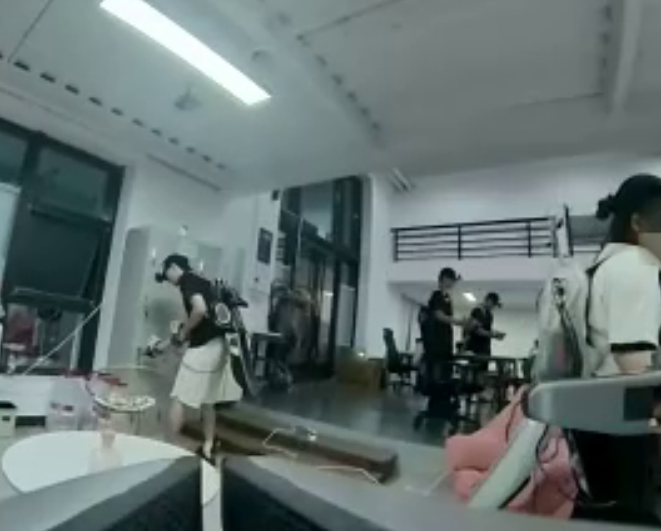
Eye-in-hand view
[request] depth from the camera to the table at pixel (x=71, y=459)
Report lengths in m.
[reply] 0.719
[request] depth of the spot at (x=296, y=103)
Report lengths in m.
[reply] 3.044
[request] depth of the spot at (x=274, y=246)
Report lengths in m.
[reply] 5.156
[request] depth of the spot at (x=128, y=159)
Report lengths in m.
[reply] 3.304
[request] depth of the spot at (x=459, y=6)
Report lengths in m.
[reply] 2.044
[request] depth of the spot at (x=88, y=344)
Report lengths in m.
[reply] 3.046
